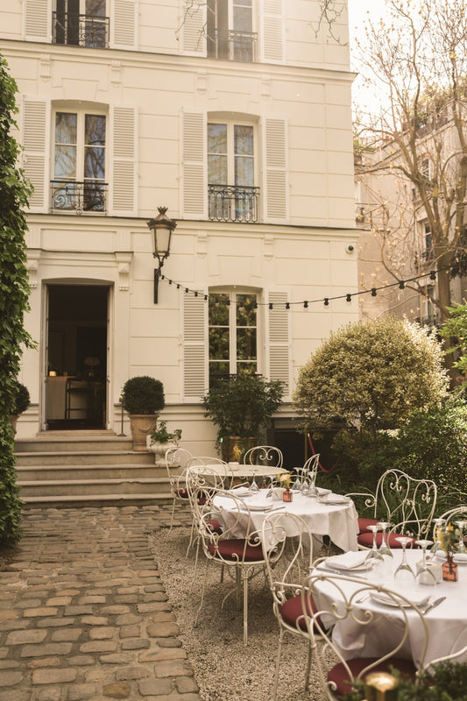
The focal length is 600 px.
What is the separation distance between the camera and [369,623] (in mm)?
2264

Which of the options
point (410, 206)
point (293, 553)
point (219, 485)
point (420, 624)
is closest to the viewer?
point (420, 624)

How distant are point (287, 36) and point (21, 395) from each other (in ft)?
24.4

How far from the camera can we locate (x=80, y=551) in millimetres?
5430

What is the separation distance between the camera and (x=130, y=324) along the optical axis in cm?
930

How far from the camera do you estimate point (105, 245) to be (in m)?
9.35

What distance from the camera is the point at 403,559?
8.93 feet

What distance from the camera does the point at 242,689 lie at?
116 inches

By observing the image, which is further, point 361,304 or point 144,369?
point 361,304

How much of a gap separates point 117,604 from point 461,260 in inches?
523

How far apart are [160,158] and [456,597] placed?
8594 millimetres

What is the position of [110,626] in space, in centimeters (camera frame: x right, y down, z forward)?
(-75, 170, 371)

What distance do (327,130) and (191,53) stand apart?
2.59 metres

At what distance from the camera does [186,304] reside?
9.51 m

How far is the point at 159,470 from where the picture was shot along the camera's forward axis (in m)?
8.20

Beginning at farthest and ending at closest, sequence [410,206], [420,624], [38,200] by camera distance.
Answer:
1. [410,206]
2. [38,200]
3. [420,624]

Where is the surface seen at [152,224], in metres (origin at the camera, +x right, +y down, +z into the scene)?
(-1.19, -1.83, 8.77)

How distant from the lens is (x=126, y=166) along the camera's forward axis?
9.55 meters

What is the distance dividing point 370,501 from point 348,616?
315cm

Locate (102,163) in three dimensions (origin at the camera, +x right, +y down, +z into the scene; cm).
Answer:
(-211, -303, 975)

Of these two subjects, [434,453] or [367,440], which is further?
[367,440]

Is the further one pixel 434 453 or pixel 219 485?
pixel 219 485

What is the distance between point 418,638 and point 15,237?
15.3 ft
